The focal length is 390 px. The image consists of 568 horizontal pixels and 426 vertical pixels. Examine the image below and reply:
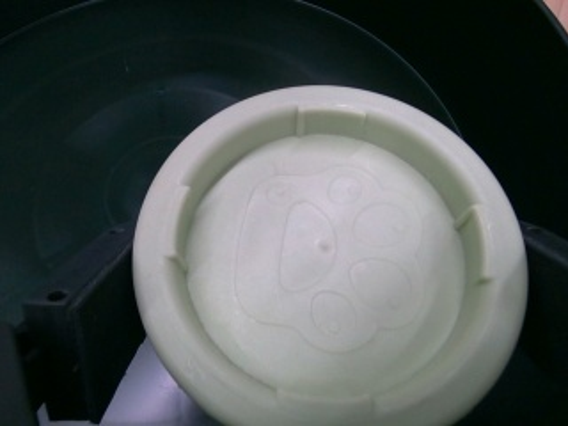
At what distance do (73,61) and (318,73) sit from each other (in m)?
0.129

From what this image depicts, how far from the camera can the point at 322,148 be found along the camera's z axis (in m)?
0.092

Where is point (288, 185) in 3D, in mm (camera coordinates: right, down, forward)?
(1, -6, 87)

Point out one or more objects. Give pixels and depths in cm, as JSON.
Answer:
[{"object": "pale green lid", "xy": [327, 258], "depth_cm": 8.1}]

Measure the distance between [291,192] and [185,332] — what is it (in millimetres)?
37

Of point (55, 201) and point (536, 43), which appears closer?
point (536, 43)

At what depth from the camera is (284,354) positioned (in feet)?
0.241

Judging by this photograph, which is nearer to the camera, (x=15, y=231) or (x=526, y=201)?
(x=526, y=201)

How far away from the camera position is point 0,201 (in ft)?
0.550

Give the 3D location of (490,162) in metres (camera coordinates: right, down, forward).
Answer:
(0.084, -0.021, 0.157)

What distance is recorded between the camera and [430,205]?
8.7 cm

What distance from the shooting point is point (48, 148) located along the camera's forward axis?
0.588 feet

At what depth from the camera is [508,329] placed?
0.070 metres

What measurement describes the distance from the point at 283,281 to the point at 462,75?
0.140 meters

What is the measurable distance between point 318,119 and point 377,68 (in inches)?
4.94

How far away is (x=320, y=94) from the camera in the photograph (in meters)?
0.092

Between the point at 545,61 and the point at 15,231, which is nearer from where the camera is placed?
the point at 545,61

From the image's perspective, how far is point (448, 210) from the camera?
87 mm
